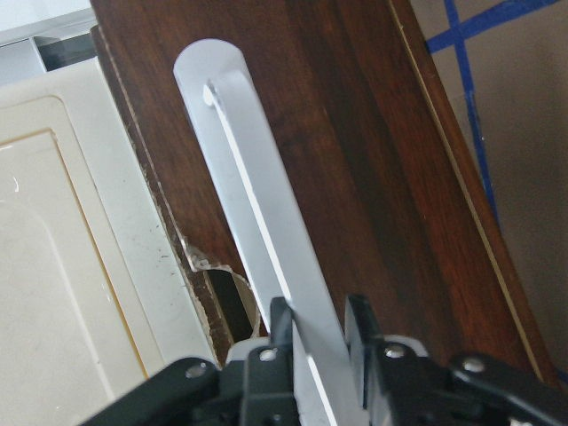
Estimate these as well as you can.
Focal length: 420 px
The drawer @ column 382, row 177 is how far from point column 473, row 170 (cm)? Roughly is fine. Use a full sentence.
The actual distance between point column 473, row 170 and the drawer @ column 382, row 177 is close to 6 cm.
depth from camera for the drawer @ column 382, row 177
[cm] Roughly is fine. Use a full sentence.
Along the camera's viewing axis, the drawer @ column 382, row 177 is 28 cm out.
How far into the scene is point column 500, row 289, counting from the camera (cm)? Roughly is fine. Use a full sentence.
In this image, the depth of point column 500, row 289 is roughly 28 cm.
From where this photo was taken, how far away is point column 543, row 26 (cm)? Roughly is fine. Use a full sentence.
In this image, the depth of point column 543, row 26 is roughly 20 cm.
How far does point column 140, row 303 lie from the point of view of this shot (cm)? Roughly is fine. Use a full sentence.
Seen from the camera, point column 140, row 303 lies at a depth of 25 cm.
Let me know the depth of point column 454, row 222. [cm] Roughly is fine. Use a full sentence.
Measured from the camera, point column 454, row 222 is 28 cm away.
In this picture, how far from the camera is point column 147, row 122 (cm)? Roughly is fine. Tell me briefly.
Point column 147, row 122 is at a depth of 25 cm.
